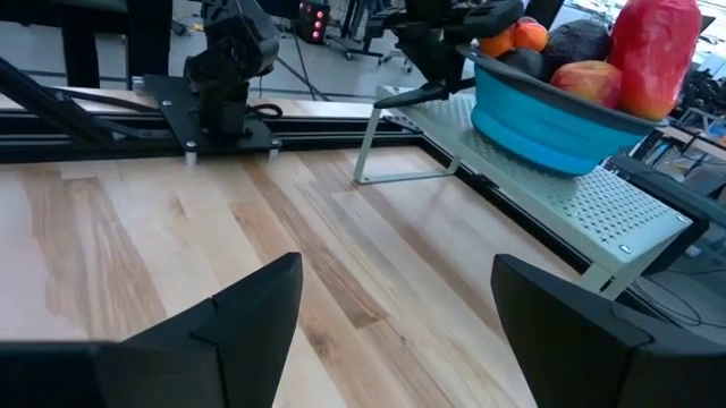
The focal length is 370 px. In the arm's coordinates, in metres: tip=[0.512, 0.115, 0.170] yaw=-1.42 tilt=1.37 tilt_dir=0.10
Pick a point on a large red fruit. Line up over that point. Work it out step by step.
Large red fruit: at (656, 28)
Where the gripper would land: below the picture
Error right in the picture ~ 0.216 m
Error up in the picture ~ 0.261 m
Picture right, in the arm's axes = (cos(yaw), sin(yaw)) = (cos(-1.42), sin(-1.42)) = (0.150, -0.989)
Picture up, in the arm's axes = (-sin(yaw), cos(yaw)) = (0.989, 0.150)
Move = error right * picture right + error up * picture up = 0.216 * (0.150, -0.989) + 0.261 * (0.989, 0.150) = (0.291, -0.174) m
New position = tip + move = (0.512, 0.115) + (0.291, -0.174) = (0.803, -0.059) m
Length of the move = sqrt(0.291**2 + (-0.174)**2) = 0.339 m
Lined up before moving (within 0.02 m)? 0.339 >= 0.02, so no
